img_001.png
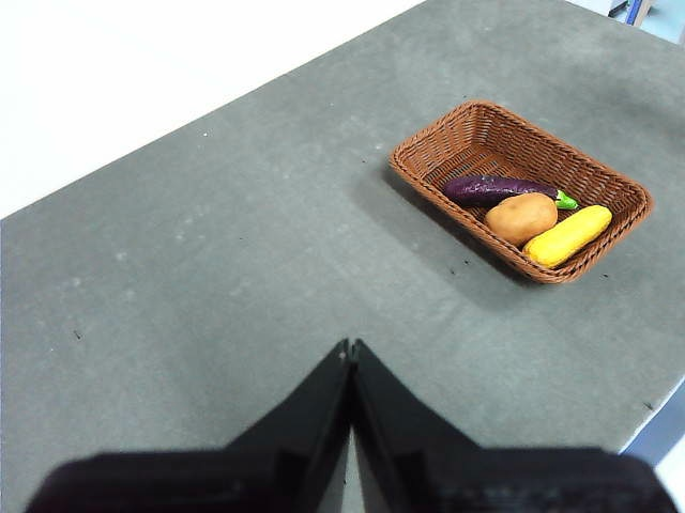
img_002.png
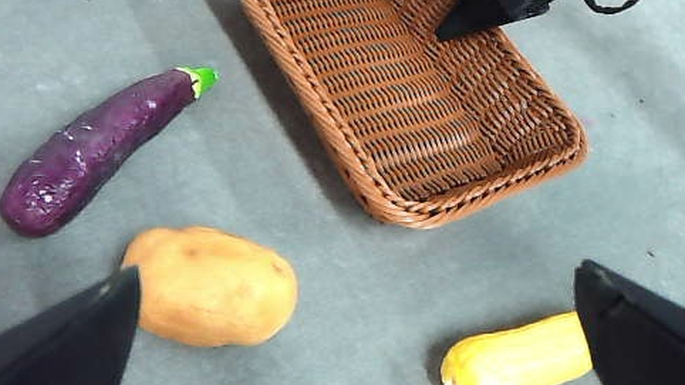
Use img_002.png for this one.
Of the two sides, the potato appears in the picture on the left.
